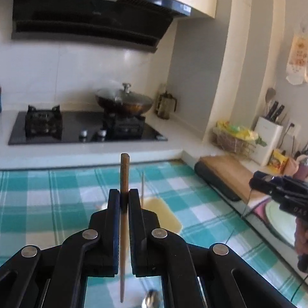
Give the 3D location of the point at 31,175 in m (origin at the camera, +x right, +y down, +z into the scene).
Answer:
(-0.428, 0.082, 0.597)

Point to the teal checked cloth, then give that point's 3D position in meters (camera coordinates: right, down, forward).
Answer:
(27, 205), at (-0.365, 0.159, 0.479)

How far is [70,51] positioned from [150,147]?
74.7cm

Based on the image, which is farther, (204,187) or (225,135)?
(225,135)

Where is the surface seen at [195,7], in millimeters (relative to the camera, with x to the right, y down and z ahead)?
(257, -772, 832)

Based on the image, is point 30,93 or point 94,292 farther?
point 30,93

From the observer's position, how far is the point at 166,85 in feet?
4.632

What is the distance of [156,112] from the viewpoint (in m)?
1.405

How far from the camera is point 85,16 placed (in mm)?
785

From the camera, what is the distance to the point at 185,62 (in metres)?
1.199

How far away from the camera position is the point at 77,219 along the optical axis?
19.78 inches

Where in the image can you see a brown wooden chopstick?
[123, 246]

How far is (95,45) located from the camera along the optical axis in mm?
1033

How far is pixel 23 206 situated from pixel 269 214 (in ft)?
2.633

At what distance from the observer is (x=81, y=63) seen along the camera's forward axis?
1046mm

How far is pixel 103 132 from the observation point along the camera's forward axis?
2.826ft

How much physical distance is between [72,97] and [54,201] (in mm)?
801

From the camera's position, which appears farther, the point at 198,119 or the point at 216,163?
the point at 198,119

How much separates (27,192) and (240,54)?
125.3cm
